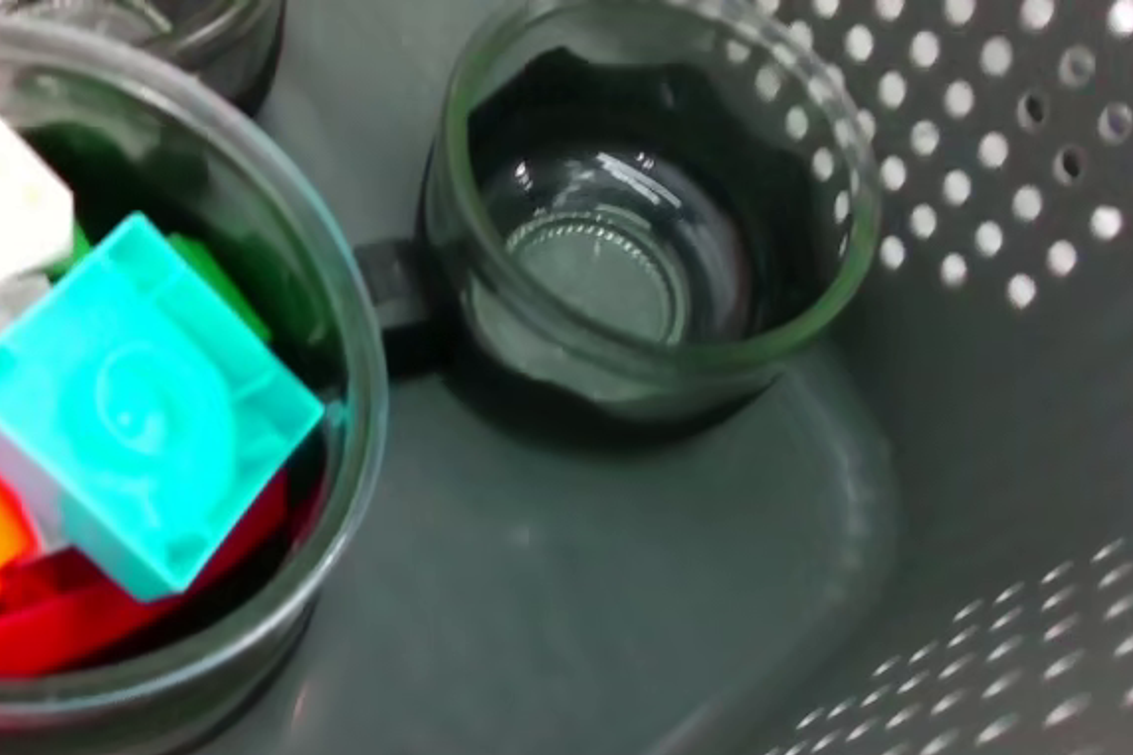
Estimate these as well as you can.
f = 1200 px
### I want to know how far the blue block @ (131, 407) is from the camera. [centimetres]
It's 13.7cm away.

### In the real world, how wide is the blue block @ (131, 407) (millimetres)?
Roughly 33mm.

